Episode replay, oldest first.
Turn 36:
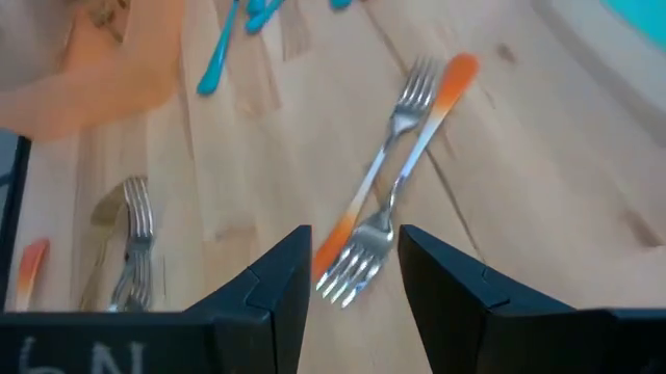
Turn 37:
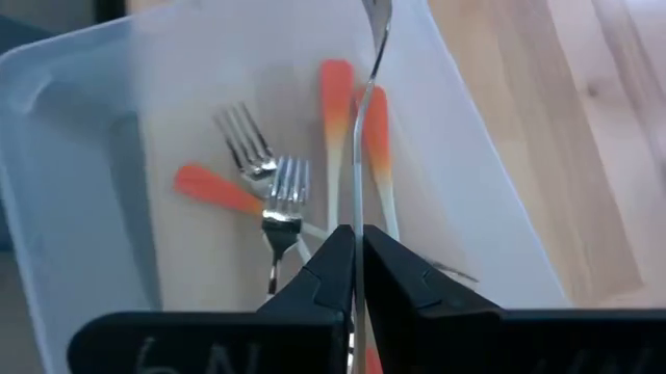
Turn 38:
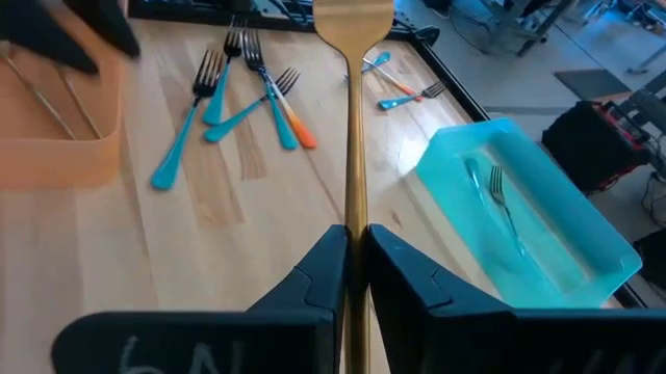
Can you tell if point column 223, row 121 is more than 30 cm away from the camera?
Yes
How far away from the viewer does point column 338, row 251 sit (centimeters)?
8.3 cm
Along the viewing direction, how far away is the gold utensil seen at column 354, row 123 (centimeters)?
11.4 cm
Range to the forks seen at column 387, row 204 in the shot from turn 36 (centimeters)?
22.4 cm
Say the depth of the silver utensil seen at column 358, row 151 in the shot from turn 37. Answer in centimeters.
20.1 cm
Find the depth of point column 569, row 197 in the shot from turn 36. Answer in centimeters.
19.6 cm
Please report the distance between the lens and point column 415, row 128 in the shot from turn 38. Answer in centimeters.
52.6 cm
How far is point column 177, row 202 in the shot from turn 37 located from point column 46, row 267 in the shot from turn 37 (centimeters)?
6.6 cm
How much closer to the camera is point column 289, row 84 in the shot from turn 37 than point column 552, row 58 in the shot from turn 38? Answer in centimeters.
344.8 cm
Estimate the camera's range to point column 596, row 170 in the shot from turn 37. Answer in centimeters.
20.7 cm
